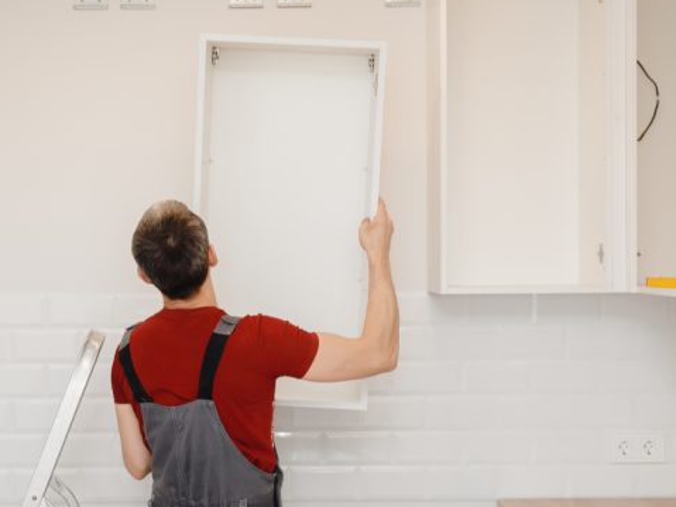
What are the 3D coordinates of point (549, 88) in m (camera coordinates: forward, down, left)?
(2.29, -0.48, -0.61)

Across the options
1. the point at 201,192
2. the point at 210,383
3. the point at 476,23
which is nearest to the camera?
the point at 210,383

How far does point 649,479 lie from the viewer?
2.31m

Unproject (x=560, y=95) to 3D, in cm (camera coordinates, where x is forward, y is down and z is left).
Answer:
(229, -46, -64)

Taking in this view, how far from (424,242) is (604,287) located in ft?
1.63

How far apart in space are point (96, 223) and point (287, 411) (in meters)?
0.77

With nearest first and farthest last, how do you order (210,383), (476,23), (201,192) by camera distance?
1. (210,383)
2. (201,192)
3. (476,23)

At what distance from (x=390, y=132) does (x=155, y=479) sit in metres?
1.17

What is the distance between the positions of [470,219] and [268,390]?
0.93 m

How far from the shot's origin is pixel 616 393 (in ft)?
7.59

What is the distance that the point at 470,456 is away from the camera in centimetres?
227

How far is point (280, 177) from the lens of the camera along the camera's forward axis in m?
2.06

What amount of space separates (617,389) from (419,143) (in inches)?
36.0

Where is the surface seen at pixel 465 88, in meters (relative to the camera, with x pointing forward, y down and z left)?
(2.28, -0.48, -0.36)

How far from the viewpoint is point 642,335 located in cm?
232

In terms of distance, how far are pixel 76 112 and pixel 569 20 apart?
1.44 metres

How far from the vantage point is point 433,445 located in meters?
2.27

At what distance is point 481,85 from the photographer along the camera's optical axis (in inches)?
89.7

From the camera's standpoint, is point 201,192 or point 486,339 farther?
point 486,339

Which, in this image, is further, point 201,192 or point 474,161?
point 474,161

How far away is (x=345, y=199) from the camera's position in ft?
6.79

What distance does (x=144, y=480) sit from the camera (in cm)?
219
